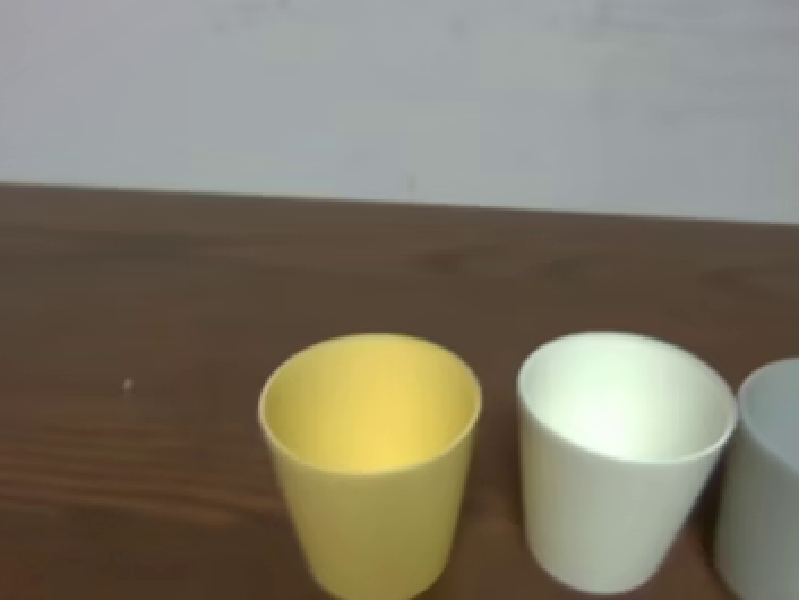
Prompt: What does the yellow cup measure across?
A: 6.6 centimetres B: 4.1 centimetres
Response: A: 6.6 centimetres

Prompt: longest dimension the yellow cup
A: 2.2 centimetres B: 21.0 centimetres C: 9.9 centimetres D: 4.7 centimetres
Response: C: 9.9 centimetres

